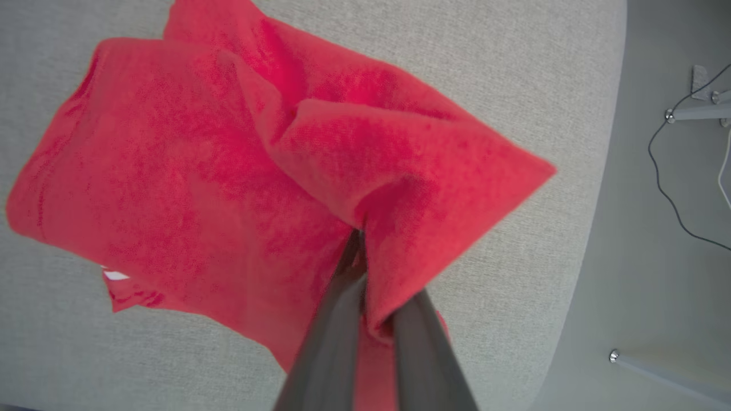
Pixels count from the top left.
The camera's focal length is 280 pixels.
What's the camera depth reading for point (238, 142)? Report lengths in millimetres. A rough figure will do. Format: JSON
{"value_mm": 152}
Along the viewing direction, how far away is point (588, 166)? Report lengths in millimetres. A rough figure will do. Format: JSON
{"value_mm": 239}
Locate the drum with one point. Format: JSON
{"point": null}
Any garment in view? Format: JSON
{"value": true}
